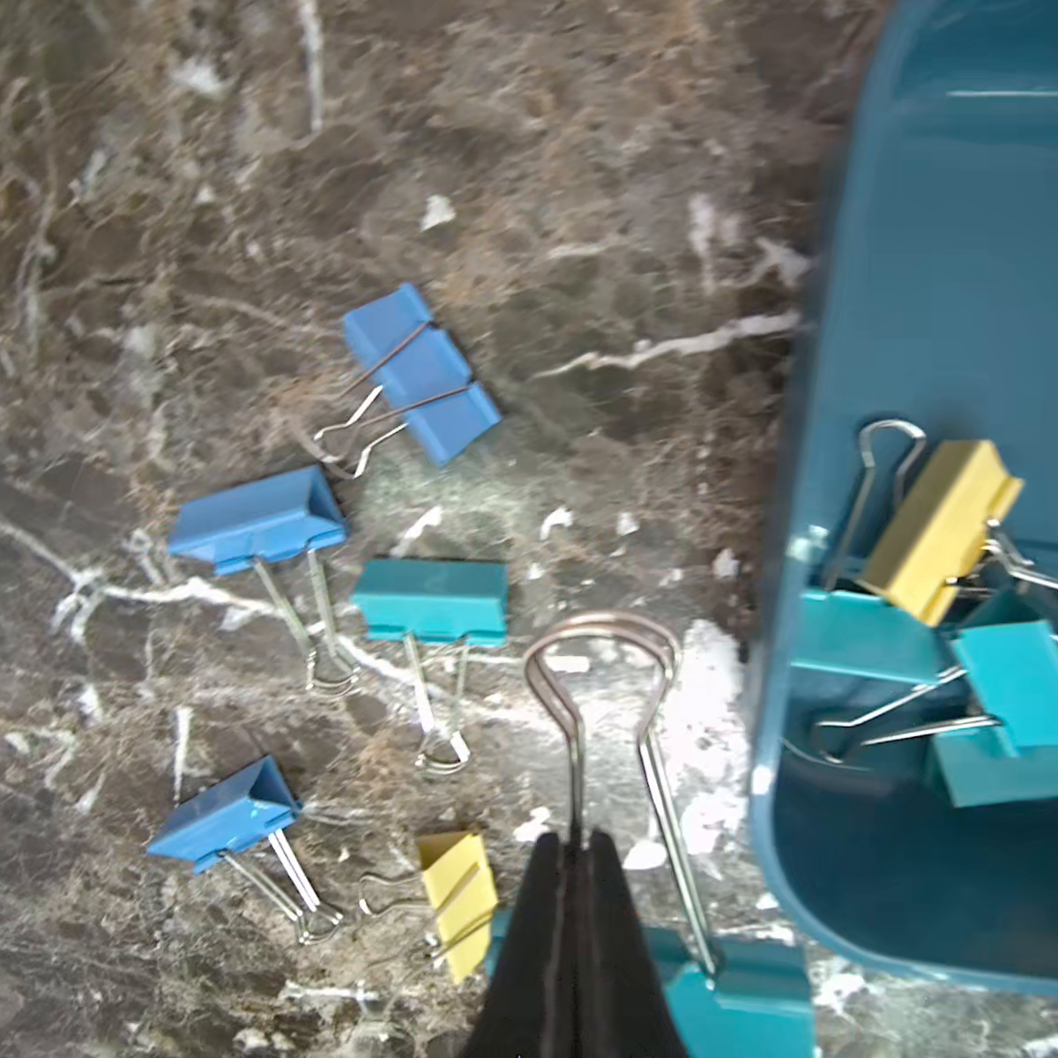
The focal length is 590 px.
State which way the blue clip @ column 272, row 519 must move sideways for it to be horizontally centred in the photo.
right

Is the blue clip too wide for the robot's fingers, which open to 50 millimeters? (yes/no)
no

